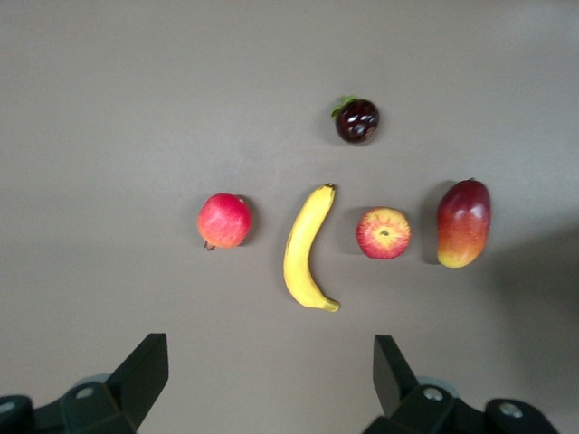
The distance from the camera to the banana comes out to 51.4 centimetres.
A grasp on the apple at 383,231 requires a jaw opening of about 7.1 centimetres.
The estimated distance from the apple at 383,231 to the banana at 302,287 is 14.4 centimetres.
